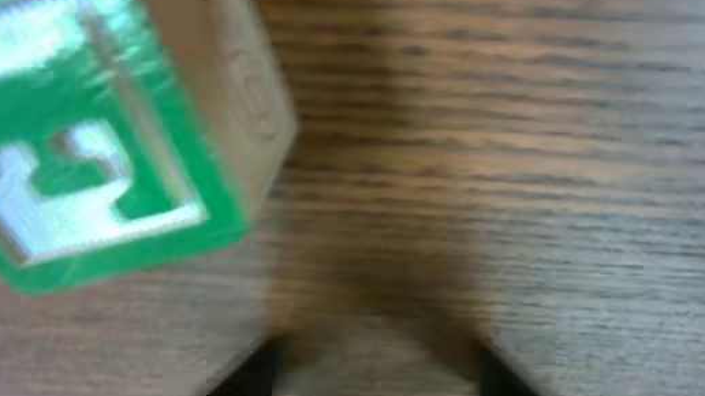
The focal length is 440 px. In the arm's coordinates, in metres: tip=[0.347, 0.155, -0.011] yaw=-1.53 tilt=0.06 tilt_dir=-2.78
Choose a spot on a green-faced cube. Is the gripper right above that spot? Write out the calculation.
Green-faced cube: at (122, 122)
Where the gripper would land: (375, 363)
Gap right in the image ≈ -0.027 m
Gap up in the image ≈ 0.060 m
Image right, in the arm's axes = (cos(yaw), sin(yaw)) = (cos(-1.53), sin(-1.53)) = (0.041, -0.999)
Image up, in the arm's axes = (-sin(yaw), cos(yaw)) = (0.999, 0.041)
Move = gap right × image right + gap up × image up = -0.027 × (0.041, -0.999) + 0.060 × (0.999, 0.041) = (0.059, 0.029) m
Target = tip + move = (0.347, 0.155) + (0.059, 0.029) = (0.406, 0.184) m
Distance to move = √(0.059² + 0.029²) = 0.066 m
Lined up (within 0.02 m)? 0.066 ≥ 0.02, so no
